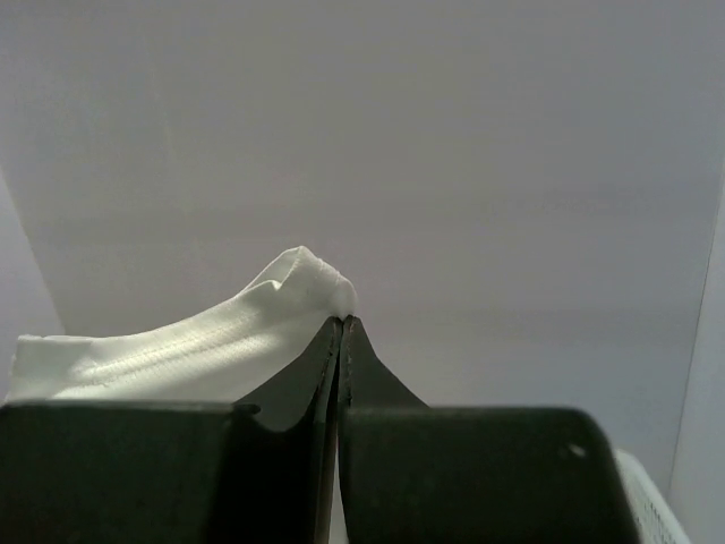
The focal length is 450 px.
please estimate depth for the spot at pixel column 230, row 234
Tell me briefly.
In camera coordinates, the spot at pixel column 230, row 234 has a depth of 30.3 in.
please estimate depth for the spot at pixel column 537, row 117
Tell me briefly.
In camera coordinates, the spot at pixel column 537, row 117 has a depth of 23.4 in.
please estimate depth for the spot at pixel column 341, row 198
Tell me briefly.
In camera coordinates, the spot at pixel column 341, row 198 has a depth of 27.6 in.
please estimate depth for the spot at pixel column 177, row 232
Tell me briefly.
In camera coordinates, the spot at pixel column 177, row 232 has a depth of 31.2 in.
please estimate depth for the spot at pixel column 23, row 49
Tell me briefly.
In camera coordinates, the spot at pixel column 23, row 49 has a depth of 28.3 in.
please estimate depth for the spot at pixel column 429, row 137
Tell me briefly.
In camera coordinates, the spot at pixel column 429, row 137 has a depth of 25.1 in.
